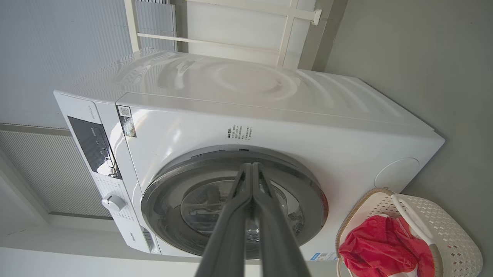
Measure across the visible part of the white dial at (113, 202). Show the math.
Real size: about 5.4 cm
Edges: (105, 196), (121, 209)
Size in pixels = sqrt((121 - 105)^2 + (209 - 196)^2) = 21 px
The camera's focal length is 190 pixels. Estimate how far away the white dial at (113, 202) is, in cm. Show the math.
Depth = focal length * real size / size in pixels = 190 * 5.4 / 21 = 48.9 cm
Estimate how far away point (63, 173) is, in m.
2.020
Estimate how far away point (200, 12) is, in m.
1.151
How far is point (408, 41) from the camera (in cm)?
54.9
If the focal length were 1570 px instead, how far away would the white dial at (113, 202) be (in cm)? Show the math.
Depth = focal length * real size / size in pixels = 1570 * 5.4 / 21 = 403.7 cm
